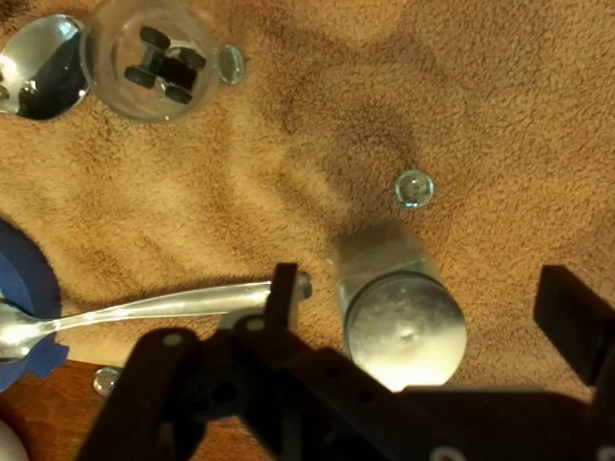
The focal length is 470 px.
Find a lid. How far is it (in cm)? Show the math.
Location: (405, 324)
Edge pixels: (345, 339), (464, 322)
Span in the image = √((464 - 345)² + (339 - 322)²) = 120 px
True span ≈ 4.2 cm
Depth = focal length · true span / span in the image = 470 · 4.2 / 120 = 16.4 cm
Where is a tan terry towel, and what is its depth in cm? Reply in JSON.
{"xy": [553, 101], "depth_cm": 24.8}
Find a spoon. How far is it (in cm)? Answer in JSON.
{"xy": [40, 77], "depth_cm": 22.5}
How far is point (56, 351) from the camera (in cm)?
26.7
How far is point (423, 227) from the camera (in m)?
0.261
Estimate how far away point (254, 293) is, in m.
0.257
